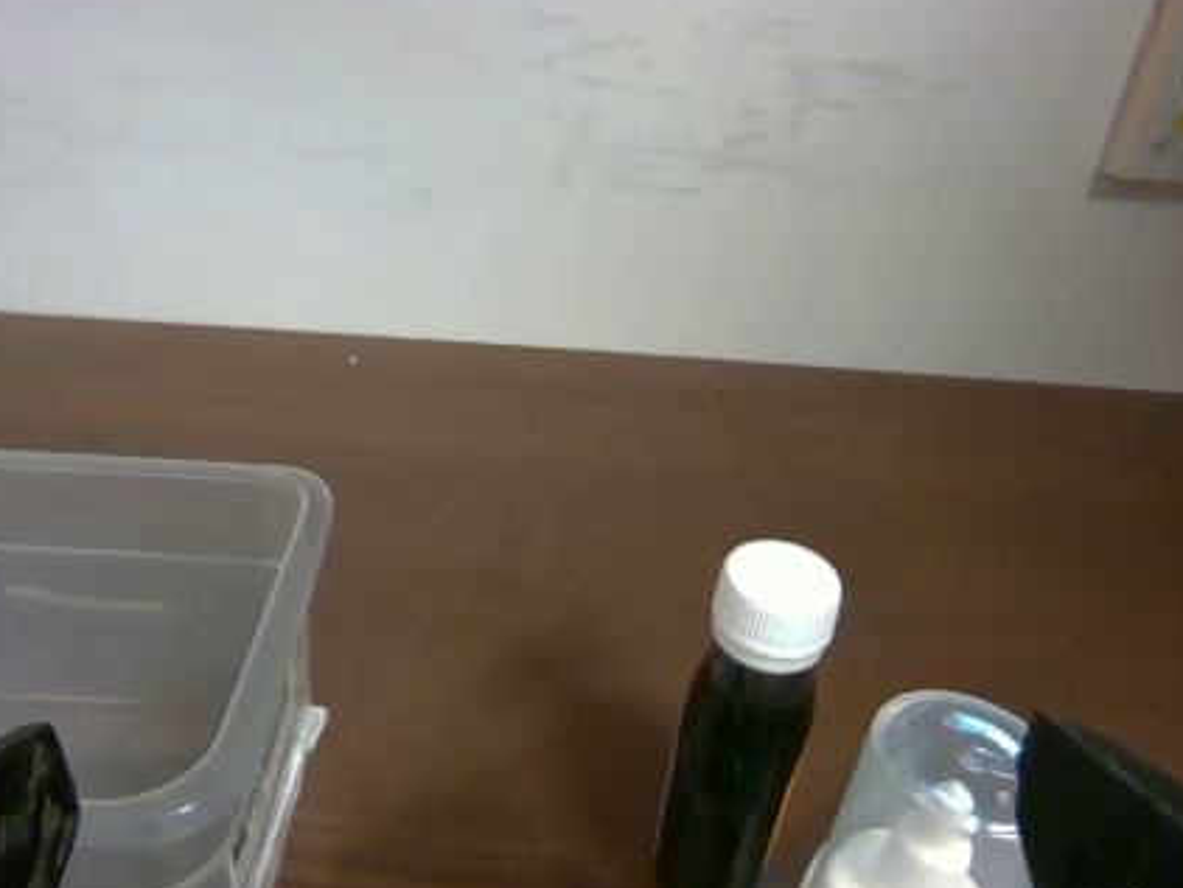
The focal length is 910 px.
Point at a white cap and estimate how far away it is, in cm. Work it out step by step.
Pixel: (780, 589)
Endpoints: (761, 667), (791, 545)
Span in the image = √((791 - 761)² + (667 - 545)²) = 126 px
Actual span ≈ 3.3 cm
Distance from the camera = focal length · actual span / span in the image = 910 · 3.3 / 126 = 23.8 cm
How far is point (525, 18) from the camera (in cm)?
53.2
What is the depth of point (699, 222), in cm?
58.5
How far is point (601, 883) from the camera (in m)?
0.274
